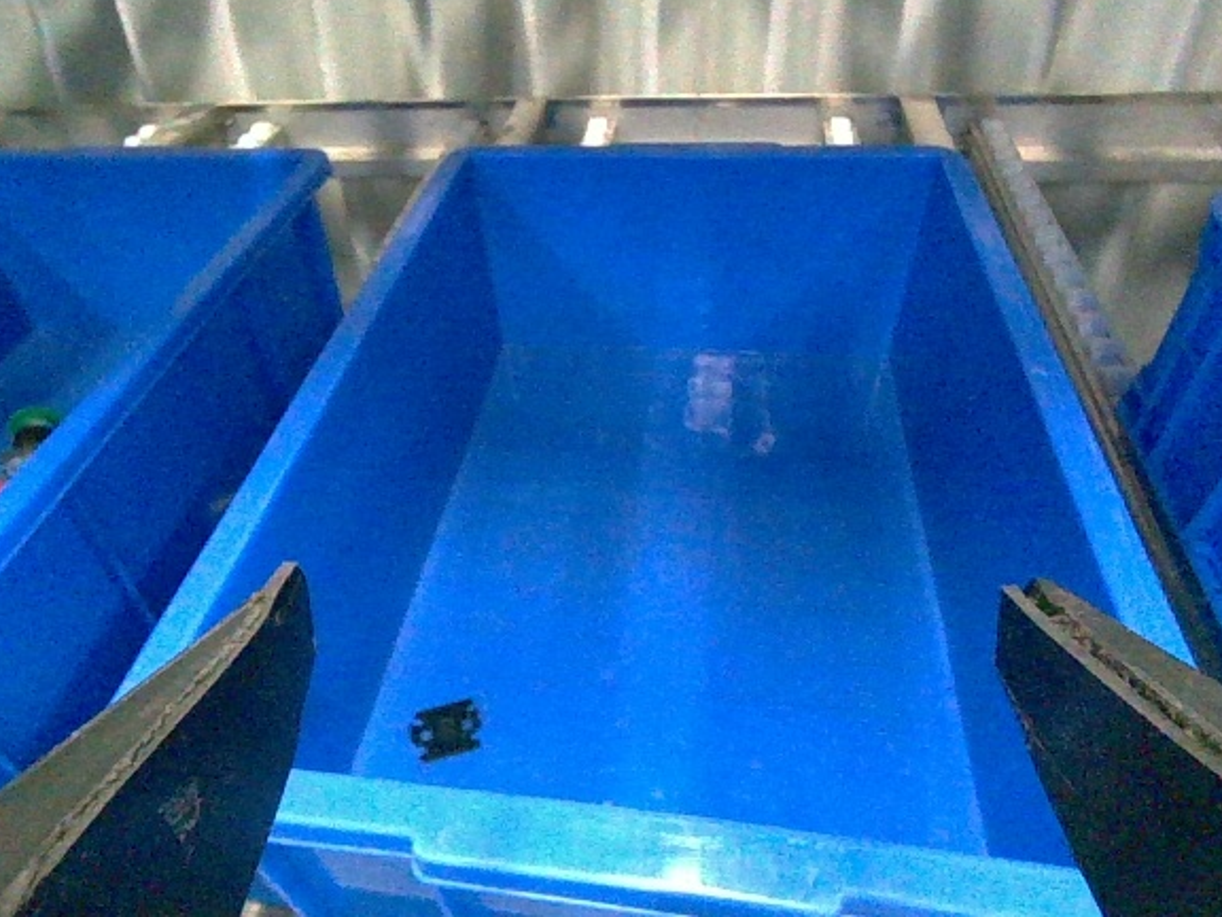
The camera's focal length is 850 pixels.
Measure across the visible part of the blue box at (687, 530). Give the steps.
Real size: about 36.0 cm
Edges: (218, 529), (1134, 532)
Apparent size = sqrt((1134 - 218)^2 + (532 - 529)^2) = 916 px
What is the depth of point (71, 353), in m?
0.777
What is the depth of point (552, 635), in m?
0.502
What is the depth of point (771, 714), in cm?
45.5
